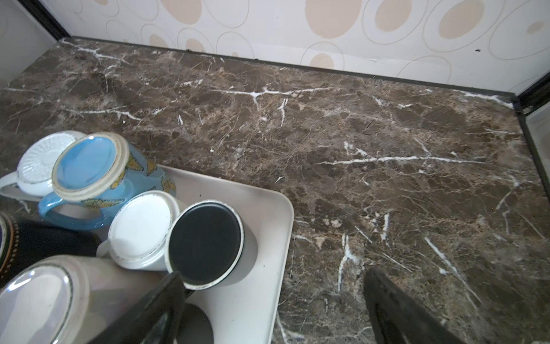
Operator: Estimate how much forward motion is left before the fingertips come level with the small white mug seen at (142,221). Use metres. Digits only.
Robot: 0.110
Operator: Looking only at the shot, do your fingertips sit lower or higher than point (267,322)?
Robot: Higher
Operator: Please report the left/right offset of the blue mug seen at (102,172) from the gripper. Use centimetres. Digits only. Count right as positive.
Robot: -18.5
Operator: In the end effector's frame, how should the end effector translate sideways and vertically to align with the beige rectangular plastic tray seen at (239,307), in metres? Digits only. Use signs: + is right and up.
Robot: (-0.043, -0.169)
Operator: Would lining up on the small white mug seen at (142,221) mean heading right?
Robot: No
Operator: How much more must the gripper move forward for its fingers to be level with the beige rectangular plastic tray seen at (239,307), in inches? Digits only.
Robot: 3.3
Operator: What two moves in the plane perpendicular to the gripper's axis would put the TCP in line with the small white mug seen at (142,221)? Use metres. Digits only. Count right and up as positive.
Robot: (-0.148, -0.059)
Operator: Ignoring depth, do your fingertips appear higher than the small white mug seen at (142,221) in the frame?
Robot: No
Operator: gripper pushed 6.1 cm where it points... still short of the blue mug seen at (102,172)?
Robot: Yes
